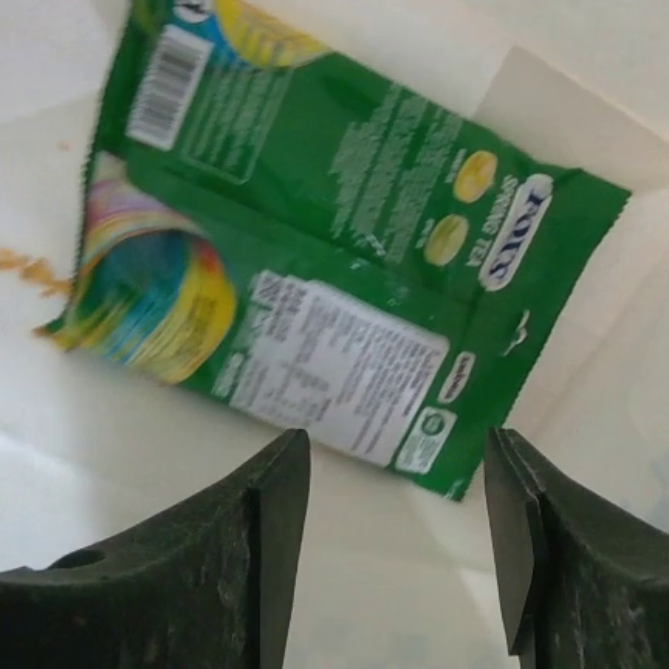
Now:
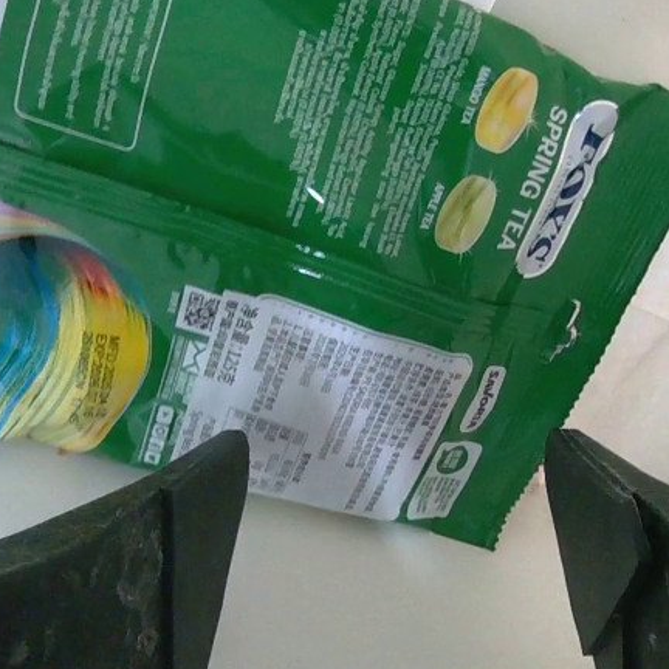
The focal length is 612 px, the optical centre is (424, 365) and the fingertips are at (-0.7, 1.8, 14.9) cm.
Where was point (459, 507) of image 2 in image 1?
[436, 466]
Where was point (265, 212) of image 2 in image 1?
[317, 227]
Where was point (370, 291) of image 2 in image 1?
[381, 285]
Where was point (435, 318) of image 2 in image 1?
[424, 308]
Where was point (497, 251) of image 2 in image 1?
[467, 267]
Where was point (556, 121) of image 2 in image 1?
[509, 185]
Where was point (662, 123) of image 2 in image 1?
[581, 192]
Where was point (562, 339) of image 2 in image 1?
[514, 338]
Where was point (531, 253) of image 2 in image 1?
[493, 272]
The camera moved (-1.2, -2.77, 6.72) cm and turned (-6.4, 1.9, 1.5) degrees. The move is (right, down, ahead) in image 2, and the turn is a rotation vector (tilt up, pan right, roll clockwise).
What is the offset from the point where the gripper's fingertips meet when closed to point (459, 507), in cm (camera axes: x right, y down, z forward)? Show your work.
In image 1: (436, 466)
Lens distortion: small
Without the rotation = (436, 466) rotated by (6.4, -1.9, -1.5) degrees = (417, 397)
Parallax in y = 397 - 507 = -110 px
Pixels from centre = 397 - 365 = 32 px
Depth = (focal length * move down - pixels from centre * move ahead) / parallax = (612 * (-2.77) - 32 * 6.72) / (-110) = (-1695.24 - 215.04) / (-110) = -1910.28 / (-110) = 17.4 cm
Right of the camera = (x - centre x) * depth / focal length = (459 - 424) * 17.4 / 612 = 1.0 cm
Down from the camera = (y - centre y) * depth / focal length = (507 - 365) * 17.4 / 612 = 4.0 cm
From the fingertips = (right, down, depth) - fingertips = (1.0, 4.0, 17.4) - (-0.7, 1.8, 14.9) = (1.7, 2.2, 2.5) cm
Between the fingers? no
